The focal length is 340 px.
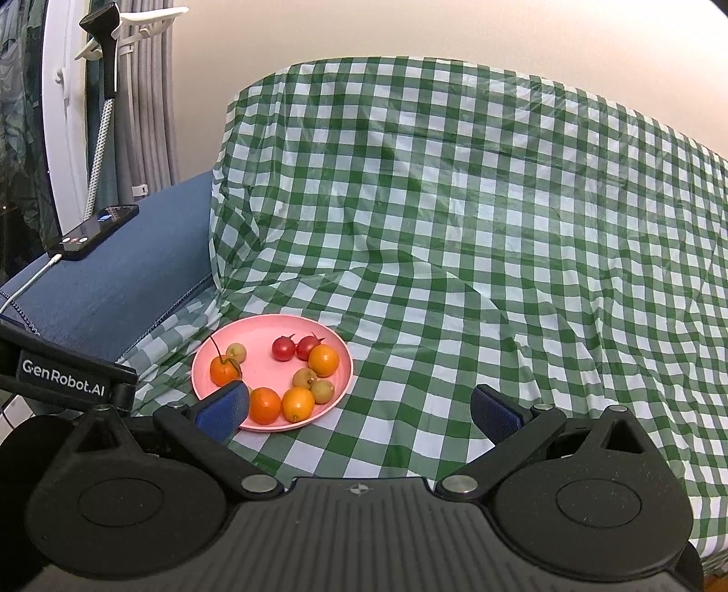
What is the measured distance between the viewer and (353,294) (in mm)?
572

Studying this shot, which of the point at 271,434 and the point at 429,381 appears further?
the point at 429,381

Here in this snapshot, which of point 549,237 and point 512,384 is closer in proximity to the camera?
point 512,384

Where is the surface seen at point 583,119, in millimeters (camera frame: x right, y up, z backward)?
(495, 413, -552)

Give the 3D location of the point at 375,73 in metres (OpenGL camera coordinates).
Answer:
(0.033, 0.503, -0.615)

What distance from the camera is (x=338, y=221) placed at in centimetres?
67.6

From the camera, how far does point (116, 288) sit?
0.34 m

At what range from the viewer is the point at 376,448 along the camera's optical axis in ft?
1.09

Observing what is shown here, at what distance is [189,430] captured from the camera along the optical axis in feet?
0.24

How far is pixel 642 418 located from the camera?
13.21 inches

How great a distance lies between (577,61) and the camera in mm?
553

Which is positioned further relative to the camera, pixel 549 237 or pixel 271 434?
pixel 549 237

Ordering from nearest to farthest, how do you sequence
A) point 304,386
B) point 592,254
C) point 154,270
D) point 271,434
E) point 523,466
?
point 523,466, point 271,434, point 304,386, point 154,270, point 592,254

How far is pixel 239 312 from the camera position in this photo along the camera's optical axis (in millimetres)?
498

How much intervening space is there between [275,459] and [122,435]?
281 mm

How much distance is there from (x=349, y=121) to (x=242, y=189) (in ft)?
0.87

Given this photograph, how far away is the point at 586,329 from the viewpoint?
500 mm

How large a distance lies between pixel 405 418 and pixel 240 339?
0.797 ft

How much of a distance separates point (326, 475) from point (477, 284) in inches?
16.87

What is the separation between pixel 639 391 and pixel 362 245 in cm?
56.2

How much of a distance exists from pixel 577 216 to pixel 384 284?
44.5 cm

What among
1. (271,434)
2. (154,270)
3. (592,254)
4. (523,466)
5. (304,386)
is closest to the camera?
(523,466)

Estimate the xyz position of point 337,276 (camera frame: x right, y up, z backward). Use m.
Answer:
(-0.039, 0.049, -0.590)
